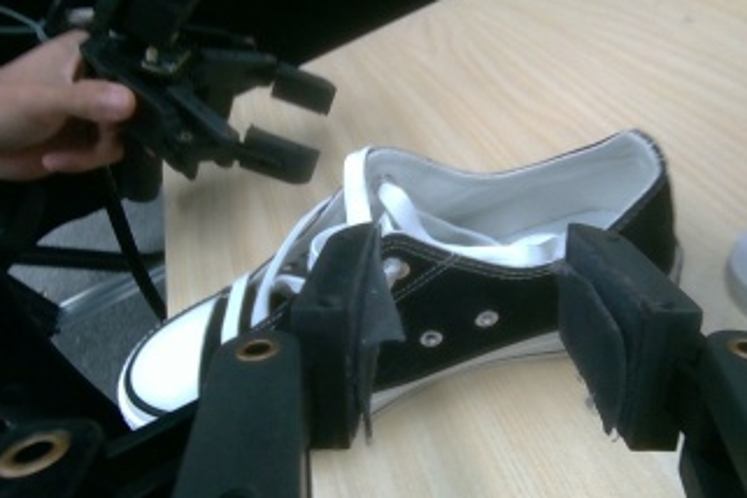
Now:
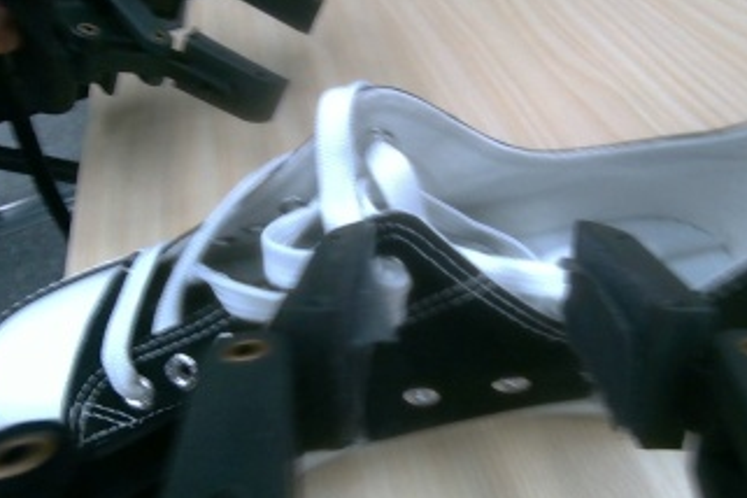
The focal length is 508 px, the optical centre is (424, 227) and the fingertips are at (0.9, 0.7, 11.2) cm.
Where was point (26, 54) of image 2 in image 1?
[129, 161]
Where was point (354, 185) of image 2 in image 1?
[372, 213]
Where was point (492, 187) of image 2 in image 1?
[466, 203]
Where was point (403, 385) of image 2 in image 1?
[418, 333]
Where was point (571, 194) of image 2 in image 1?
[524, 200]
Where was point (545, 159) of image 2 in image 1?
[496, 179]
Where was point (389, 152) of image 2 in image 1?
[392, 189]
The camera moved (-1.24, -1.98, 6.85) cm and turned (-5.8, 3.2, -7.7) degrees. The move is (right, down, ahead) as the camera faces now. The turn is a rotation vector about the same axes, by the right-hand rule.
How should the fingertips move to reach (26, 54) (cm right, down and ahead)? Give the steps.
In image 1: (129, 161)
Lens distortion: small
Without the rotation = (129, 161) rotated by (5.8, -3.2, 7.7) degrees = (98, 61)
Parallax in x = 98 − 26 = 72 px
Pixels from centre = 98 − 424 = -326 px
Depth = (focal length × move right − pixels from centre × move ahead) ÷ parallax = (508 × (-1.24) − (-326) × 6.85) ÷ 72 = (-629.92 − (-2233.1)) ÷ 72 = 1603.18 ÷ 72 = 22.3 cm
Right of the camera ≈ -17.7 cm
Down from the camera ≈ -7.7 cm
From the fingertips = (right, down, depth) − fingertips = (-17.7, -7.7, 22.3) − (0.9, 0.7, 11.2) = (-18.6, -8.4, 11.1) cm
Is that point where the fingertips would close? no
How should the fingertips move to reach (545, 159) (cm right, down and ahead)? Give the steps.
In image 1: (496, 179)
Lens distortion: small
Without the rotation = (496, 179) rotated by (5.8, -3.2, 7.7) degrees = (477, 135)
Parallax in x = 477 − 545 = -68 px
Pixels from centre = 477 − 424 = 53 px
Depth = (focal length × move right − pixels from centre × move ahead) ÷ parallax = (508 × (-1.24) − 53 × 6.85) ÷ (-68) = (-629.92 − 363.05) ÷ (-68) = -992.97 ÷ (-68) = 14.6 cm
Right of the camera = (x − centre x) × depth ÷ focal length = (545 − 424) × 14.6 ÷ 508 = 3.5 cm
Down from the camera = (y − centre y) × depth ÷ focal length = (159 − 227) × 14.6 ÷ 508 = -2.0 cm
From the fingertips = (right, down, depth) − fingertips = (3.5, -2.0, 14.6) − (0.9, 0.7, 11.2) = (2.6, -2.7, 3.4) cm
Is that point where the fingertips would close? no
